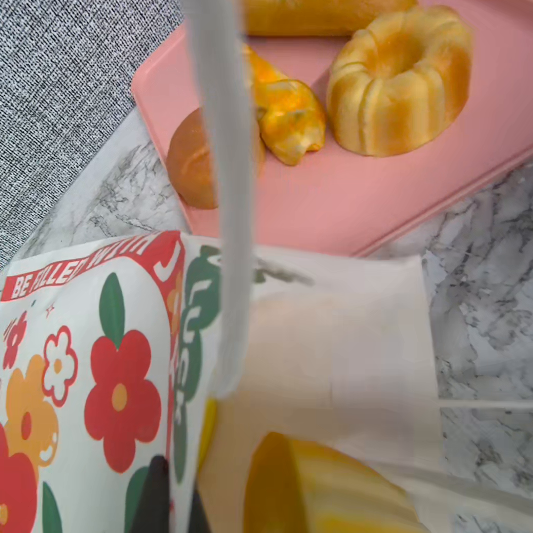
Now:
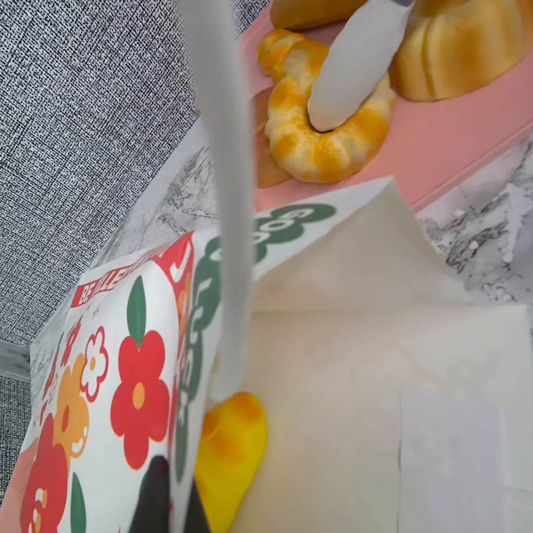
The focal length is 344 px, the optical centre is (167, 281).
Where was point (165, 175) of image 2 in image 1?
[97, 170]
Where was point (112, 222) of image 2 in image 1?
[36, 213]
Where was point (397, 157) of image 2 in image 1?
[332, 203]
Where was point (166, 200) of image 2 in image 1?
[98, 199]
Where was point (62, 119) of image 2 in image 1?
out of view
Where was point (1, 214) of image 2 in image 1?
out of view
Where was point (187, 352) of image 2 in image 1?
on the gripper
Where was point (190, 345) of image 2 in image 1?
on the gripper
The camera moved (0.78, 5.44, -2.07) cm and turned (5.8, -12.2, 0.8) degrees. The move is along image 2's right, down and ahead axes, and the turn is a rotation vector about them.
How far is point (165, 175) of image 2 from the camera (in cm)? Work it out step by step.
Match in image 1: (97, 170)
Lens distortion: small, but non-square pixels can throw off triangulation
Depth by eye ≈ 50.6 cm
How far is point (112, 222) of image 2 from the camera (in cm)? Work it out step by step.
Match in image 1: (36, 213)
Lens distortion: small
Corrected for the turn = (36, 213) rotated by (-5.8, 12.2, -0.8) degrees = (115, 253)
Shift in y = 253 − 222 = 31 px
Pixels from centre = 253 − 281 = -28 px
Depth = (focal length × move down − pixels from centre × move ahead) ÷ shift = (344 × 5.44 − (-28) × (-2.07)) ÷ 31 = (1871.36 − 57.96) ÷ 31 = 1813.4 ÷ 31 = 58.5 cm
